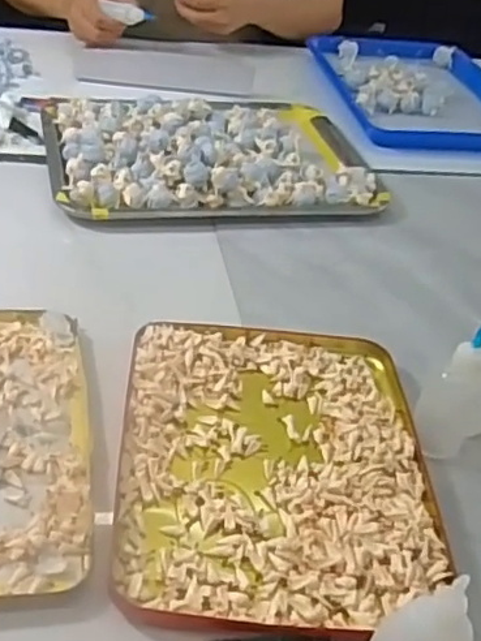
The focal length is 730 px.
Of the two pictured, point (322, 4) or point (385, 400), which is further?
point (322, 4)

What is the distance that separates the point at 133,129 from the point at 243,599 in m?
0.55

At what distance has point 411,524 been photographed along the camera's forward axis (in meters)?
0.46

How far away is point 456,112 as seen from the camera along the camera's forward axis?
1002mm

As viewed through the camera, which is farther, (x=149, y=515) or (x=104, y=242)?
(x=104, y=242)

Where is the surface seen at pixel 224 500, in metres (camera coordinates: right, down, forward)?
(-0.010, 0.113, 0.456)

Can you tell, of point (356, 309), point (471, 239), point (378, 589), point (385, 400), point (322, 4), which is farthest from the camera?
point (322, 4)

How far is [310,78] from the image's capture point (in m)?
0.99

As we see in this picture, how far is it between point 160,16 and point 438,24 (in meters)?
1.53

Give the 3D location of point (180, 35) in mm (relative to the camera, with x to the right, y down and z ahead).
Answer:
(-88, -409, 1057)

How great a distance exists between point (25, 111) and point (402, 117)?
0.48 metres

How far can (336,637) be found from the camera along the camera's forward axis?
1.317 ft

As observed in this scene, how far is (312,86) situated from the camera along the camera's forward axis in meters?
0.97

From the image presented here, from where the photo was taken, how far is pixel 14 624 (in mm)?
371

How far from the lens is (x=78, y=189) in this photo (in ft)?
2.30

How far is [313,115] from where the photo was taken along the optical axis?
936mm

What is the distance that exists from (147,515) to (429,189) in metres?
0.54

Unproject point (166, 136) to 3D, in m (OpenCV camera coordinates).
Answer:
(-0.080, -0.195, 0.775)

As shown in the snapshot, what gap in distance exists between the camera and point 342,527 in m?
0.45

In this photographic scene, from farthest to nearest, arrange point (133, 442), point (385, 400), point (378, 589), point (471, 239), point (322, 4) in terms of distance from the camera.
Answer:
point (322, 4), point (471, 239), point (385, 400), point (133, 442), point (378, 589)

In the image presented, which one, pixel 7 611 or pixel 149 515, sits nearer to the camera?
pixel 7 611

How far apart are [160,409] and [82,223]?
272 millimetres

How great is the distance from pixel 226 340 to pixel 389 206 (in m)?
0.31
